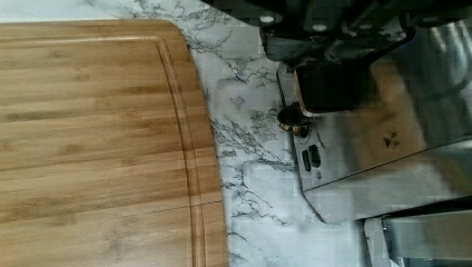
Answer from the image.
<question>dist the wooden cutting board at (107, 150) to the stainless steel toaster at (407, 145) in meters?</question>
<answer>0.207m</answer>
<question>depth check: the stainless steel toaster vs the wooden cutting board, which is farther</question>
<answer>the wooden cutting board</answer>
